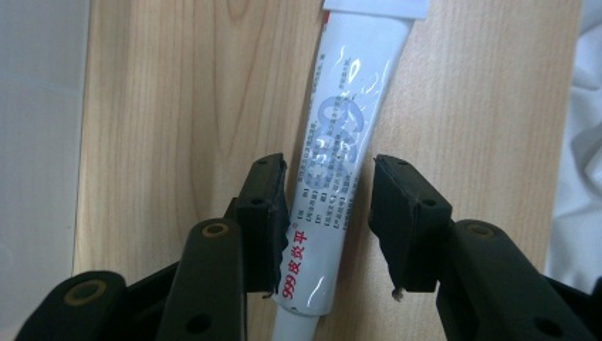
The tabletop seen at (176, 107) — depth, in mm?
About 115 mm.
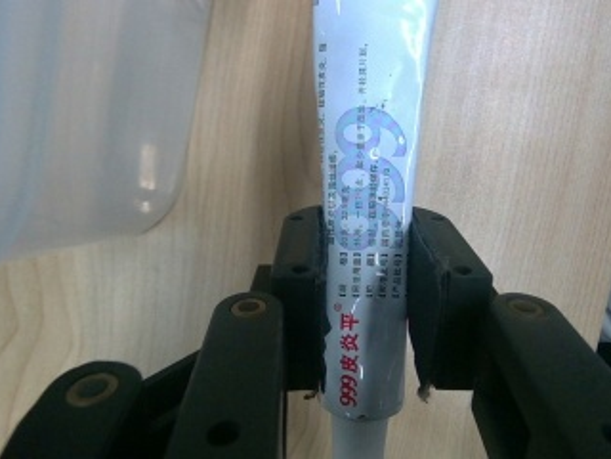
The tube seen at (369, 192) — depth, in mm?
About 92 mm.
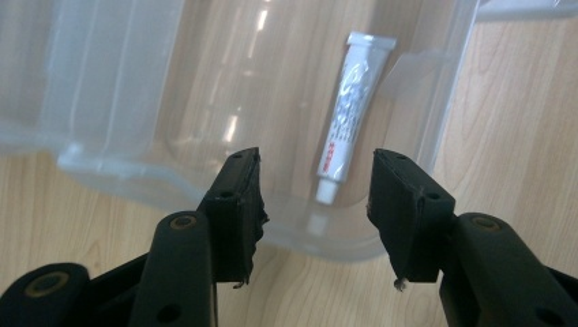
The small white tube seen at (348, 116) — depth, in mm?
About 230 mm.
